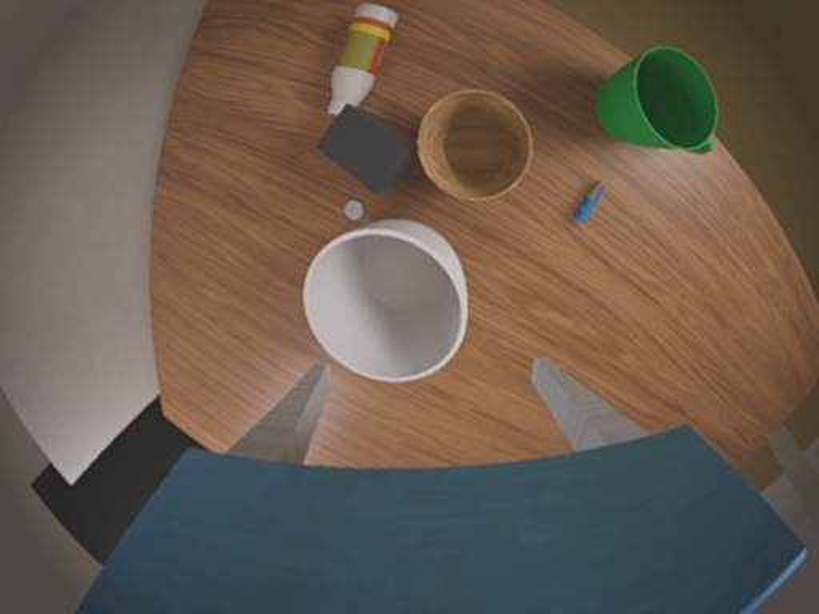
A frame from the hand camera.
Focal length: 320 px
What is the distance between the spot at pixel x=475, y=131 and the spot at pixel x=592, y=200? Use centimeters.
14.0
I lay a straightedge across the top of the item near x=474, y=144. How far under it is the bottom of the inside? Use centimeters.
7.8
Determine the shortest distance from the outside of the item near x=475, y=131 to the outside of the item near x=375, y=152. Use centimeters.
0.5
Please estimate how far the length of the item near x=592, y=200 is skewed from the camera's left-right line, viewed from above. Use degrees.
63
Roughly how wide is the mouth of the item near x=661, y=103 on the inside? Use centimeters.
8.5
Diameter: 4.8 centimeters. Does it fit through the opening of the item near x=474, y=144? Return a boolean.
True
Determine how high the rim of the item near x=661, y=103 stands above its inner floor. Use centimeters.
10.4
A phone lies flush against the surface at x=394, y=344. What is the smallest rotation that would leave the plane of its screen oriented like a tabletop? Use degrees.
82
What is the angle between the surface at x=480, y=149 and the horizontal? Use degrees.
0
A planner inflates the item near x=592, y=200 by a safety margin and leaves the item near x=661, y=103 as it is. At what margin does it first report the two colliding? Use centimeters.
5.1
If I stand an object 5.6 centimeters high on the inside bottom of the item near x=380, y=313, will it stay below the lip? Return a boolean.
True
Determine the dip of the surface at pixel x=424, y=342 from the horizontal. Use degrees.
83
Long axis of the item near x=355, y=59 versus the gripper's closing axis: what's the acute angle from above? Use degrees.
71
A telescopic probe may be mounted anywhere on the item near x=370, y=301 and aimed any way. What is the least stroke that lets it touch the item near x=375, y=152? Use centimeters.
2.6
